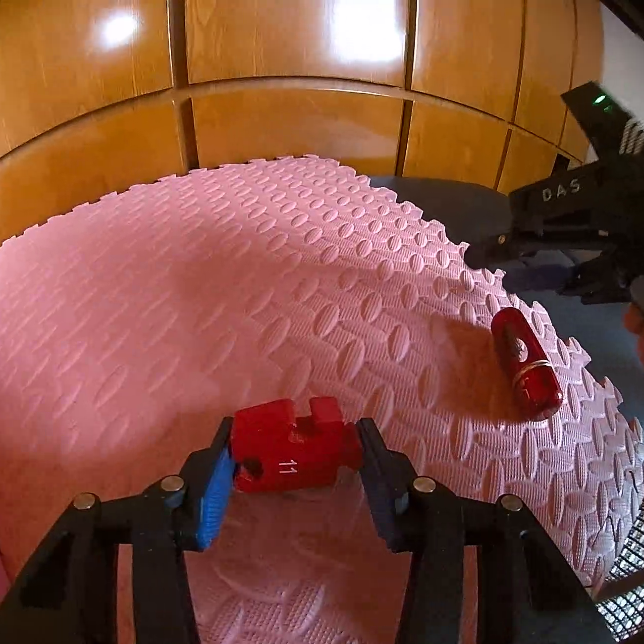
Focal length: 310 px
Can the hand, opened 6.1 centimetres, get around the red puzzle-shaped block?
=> Yep
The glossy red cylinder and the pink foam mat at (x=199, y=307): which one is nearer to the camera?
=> The glossy red cylinder is closest.
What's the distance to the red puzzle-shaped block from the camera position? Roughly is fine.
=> 10 centimetres.
